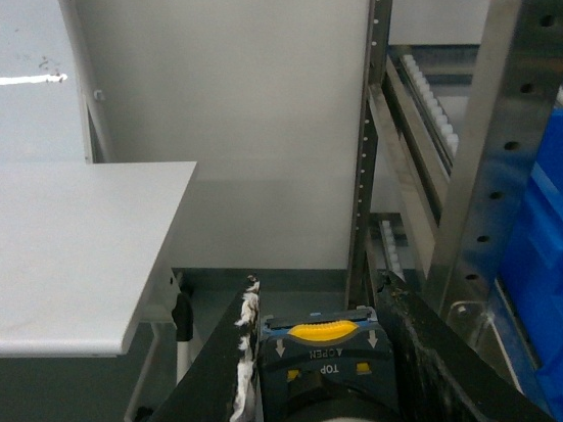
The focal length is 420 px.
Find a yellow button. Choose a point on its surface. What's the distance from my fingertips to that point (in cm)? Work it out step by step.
Where the fingertips would meet: pixel (321, 289), depth: about 10.0 cm
Yellow button: pixel (329, 331), depth: about 8.5 cm
Forward = object depth - fingertip depth = 8.5 - 10.0 = -1.5 cm
Right of the fingertips: about 0.0 cm
Down from the fingertips: about 0.5 cm
Distance = sqrt(forward^2 + right^2 + down^2) = sqrt((-1.5)^2 + 0.0^2 + 0.5^2) = 1.6 cm
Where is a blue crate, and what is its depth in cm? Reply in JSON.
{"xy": [552, 270], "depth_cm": 38.7}
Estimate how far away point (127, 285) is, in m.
0.597
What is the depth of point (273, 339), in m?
0.084
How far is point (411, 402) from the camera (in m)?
0.080
